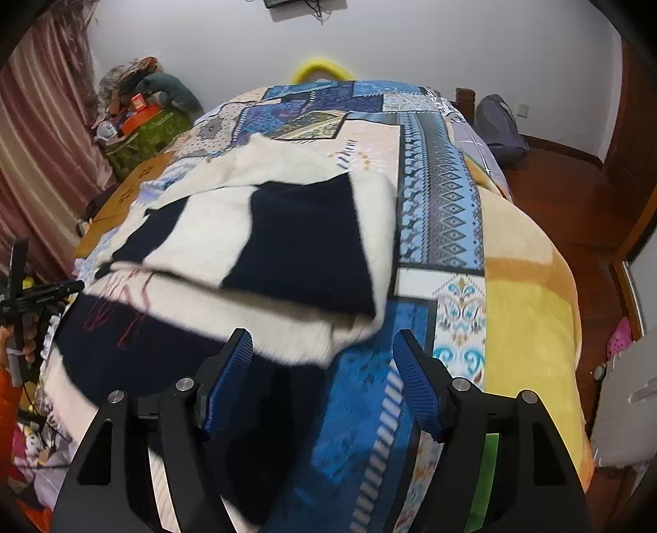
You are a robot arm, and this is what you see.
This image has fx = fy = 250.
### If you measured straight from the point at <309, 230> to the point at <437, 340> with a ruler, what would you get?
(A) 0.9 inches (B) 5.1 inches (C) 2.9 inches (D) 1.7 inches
(B)

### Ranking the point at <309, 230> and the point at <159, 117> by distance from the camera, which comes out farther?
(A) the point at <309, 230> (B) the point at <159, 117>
(B)

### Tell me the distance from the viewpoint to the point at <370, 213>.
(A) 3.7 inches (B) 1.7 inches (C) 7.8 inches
(C)

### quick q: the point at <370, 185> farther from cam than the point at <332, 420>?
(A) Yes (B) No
(A)

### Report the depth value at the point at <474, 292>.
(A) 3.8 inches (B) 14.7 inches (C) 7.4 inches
(C)

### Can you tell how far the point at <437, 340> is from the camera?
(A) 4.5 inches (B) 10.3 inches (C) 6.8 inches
(C)

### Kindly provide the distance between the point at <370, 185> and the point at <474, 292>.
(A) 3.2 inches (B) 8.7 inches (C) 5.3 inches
(C)

